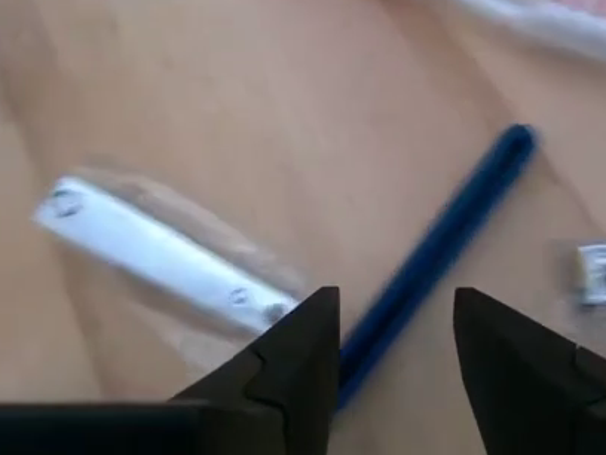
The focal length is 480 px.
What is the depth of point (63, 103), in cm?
16.2
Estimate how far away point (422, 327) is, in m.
0.126
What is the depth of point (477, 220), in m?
0.128
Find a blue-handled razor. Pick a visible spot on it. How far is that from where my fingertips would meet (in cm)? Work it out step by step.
Where the fingertips would meet: at (400, 313), depth: about 11.0 cm
Blue-handled razor: at (434, 255), depth: about 12.6 cm
Ahead = object depth - fingertip depth = 12.6 - 11.0 = 1.6 cm
Right of the fingertips: about 1.0 cm
Down from the fingertips: about -1.2 cm
Total distance = sqrt(ahead^2 + right^2 + down^2) = sqrt(1.6^2 + 1.0^2 + (-1.2)^2) = 2.2 cm
